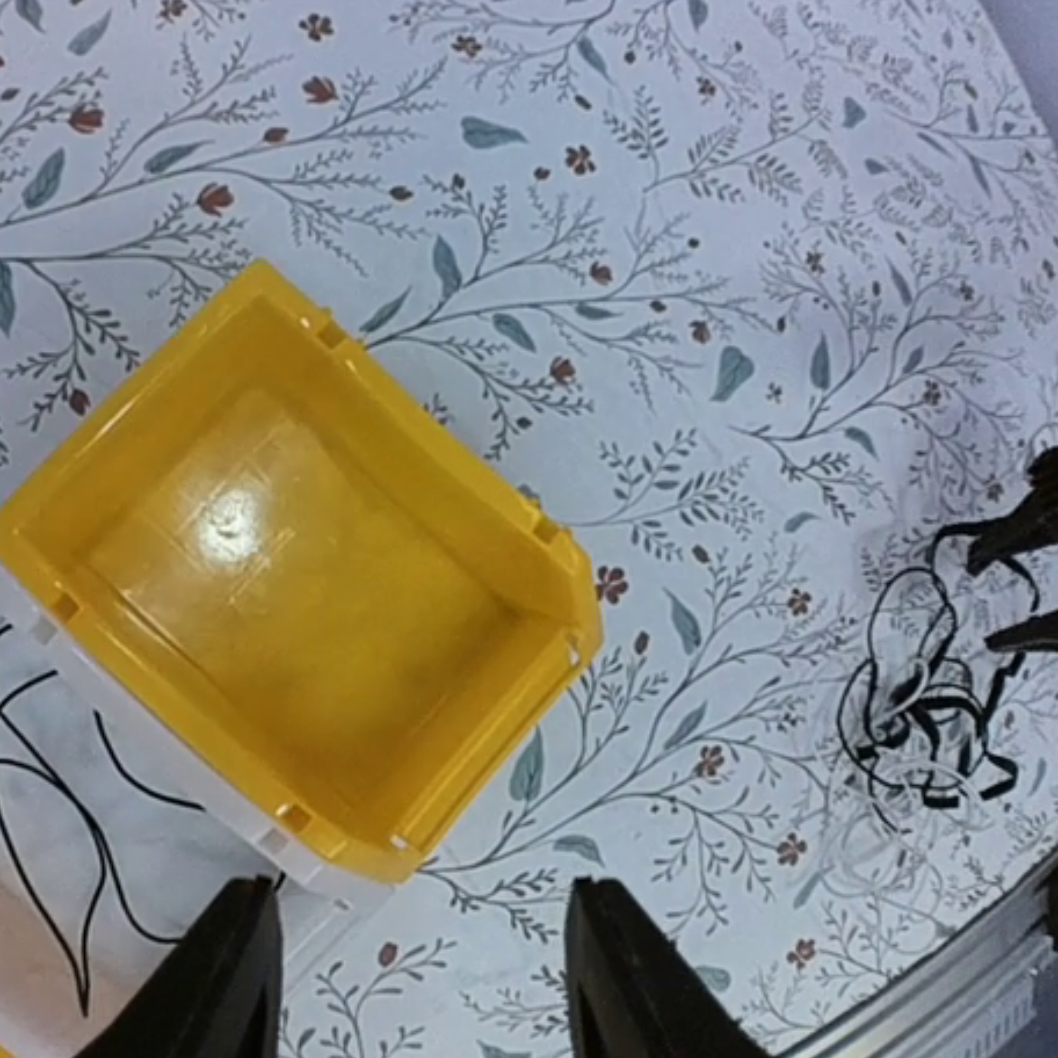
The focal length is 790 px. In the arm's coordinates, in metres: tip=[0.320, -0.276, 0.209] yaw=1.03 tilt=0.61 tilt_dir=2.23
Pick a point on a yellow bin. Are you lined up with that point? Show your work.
Yellow bin: at (344, 611)
Spot straight below the gripper: (295, 713)
Gap right in the picture ≈ 0.019 m
Gap up in the picture ≈ 0.039 m
Picture right, in the arm's axes = (cos(yaw), sin(yaw)) = (cos(1.03), sin(1.03)) = (0.515, 0.857)
Picture up, in the arm's axes = (-sin(yaw), cos(yaw)) = (-0.857, 0.515)
Move = gap right * picture right + gap up * picture up = 0.019 * (0.515, 0.857) + 0.039 * (-0.857, 0.515) = (-0.024, 0.036) m
Target = tip + move = (0.320, -0.276) + (-0.024, 0.036) = (0.296, -0.240) m
Length of the move = sqrt((-0.024)^2 + 0.036^2) = 0.043 m
Lined up (within 0.02 m)? 0.043 >= 0.02, so no
